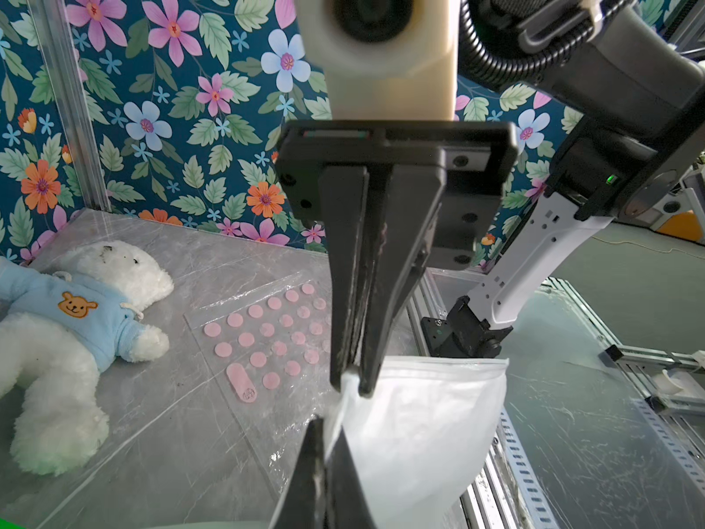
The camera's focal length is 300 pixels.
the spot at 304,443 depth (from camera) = 3.1 in
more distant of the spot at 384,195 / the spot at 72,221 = the spot at 72,221
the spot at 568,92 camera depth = 8.9 in
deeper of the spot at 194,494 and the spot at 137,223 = the spot at 137,223
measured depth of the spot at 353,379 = 4.3 in
